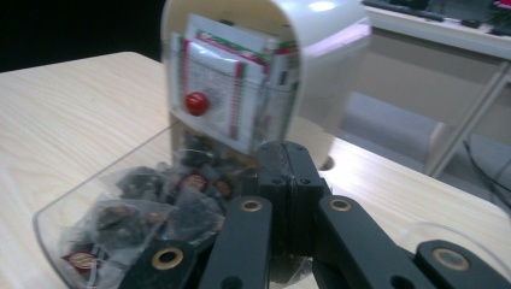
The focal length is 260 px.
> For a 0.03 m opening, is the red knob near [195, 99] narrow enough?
yes
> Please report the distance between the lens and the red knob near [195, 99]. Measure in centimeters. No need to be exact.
18 cm, roughly.
